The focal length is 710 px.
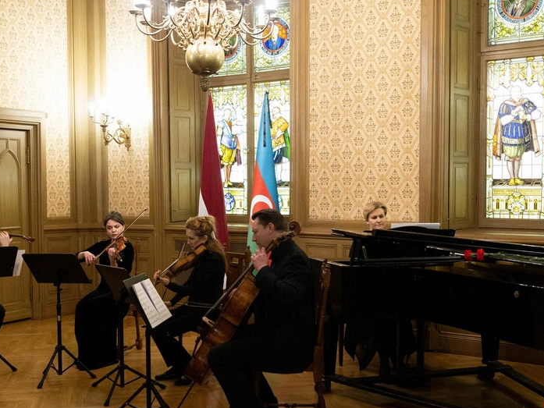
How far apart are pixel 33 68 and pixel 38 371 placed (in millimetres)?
3873

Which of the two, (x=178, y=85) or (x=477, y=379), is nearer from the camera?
(x=477, y=379)

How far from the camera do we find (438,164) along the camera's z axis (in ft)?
21.4

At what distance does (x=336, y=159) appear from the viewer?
23.3ft

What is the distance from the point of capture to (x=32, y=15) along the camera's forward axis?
823 cm

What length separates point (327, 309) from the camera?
4928 millimetres

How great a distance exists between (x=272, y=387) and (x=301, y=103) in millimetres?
3048

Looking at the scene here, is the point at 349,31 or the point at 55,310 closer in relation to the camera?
the point at 349,31

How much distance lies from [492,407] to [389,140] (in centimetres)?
282

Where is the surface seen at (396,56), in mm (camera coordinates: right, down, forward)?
(1168, -1386, 6737)

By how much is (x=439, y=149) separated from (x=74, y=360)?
3.73 meters

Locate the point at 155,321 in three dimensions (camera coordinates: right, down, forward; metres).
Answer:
(-0.71, 0.72, 4.33)

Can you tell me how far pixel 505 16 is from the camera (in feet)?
22.6

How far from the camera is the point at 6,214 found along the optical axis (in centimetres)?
798

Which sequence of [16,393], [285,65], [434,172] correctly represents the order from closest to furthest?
[16,393]
[434,172]
[285,65]

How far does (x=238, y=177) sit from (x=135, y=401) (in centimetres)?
390

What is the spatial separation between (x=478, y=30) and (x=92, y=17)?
15.2 ft

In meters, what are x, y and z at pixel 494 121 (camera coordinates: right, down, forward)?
(2.15, -0.80, 6.92)

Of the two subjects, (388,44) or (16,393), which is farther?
(388,44)

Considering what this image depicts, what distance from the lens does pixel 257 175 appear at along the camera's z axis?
287 inches

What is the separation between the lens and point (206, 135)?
304 inches

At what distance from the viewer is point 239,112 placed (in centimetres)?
857

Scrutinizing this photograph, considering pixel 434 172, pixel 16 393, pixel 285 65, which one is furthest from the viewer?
pixel 285 65
